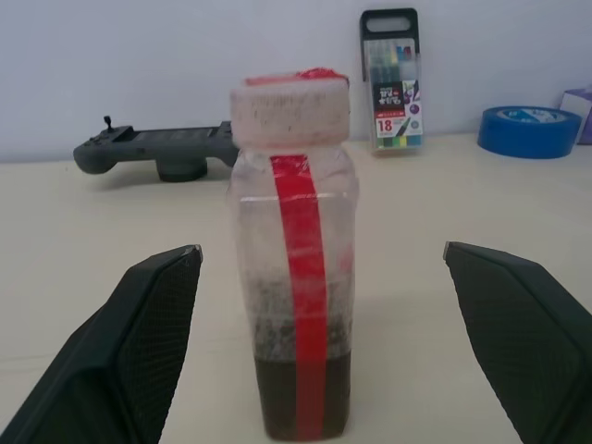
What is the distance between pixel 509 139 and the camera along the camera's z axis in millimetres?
484

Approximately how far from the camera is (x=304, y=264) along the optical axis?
122 millimetres

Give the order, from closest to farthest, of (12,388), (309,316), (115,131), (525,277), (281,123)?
(525,277)
(281,123)
(309,316)
(12,388)
(115,131)

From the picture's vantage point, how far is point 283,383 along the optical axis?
149 mm

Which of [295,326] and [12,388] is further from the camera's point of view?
[12,388]

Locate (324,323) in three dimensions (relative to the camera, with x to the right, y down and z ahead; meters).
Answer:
(0.010, 0.037, 0.136)

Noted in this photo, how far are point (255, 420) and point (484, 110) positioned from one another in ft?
1.863

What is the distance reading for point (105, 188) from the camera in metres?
0.450

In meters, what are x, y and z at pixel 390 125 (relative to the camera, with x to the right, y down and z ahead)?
(0.125, -0.131, 0.486)

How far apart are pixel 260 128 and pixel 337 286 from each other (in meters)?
0.061

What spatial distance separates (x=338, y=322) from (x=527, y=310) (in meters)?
0.079

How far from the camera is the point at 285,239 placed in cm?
11.6

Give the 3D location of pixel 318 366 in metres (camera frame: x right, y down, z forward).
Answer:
(0.009, 0.057, 0.145)

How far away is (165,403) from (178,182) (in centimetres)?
41.1

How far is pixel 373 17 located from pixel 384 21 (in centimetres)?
1.7

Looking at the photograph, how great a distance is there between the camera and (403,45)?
0.496 m

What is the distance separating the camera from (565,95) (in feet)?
1.787

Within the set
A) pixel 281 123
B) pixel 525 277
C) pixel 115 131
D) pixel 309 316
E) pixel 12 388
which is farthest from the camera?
pixel 115 131

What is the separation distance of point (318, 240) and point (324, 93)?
0.148 feet

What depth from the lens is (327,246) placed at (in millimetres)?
120

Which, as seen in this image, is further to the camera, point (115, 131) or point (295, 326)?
point (115, 131)

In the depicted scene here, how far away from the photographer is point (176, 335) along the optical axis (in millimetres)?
81

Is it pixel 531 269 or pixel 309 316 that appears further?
pixel 309 316
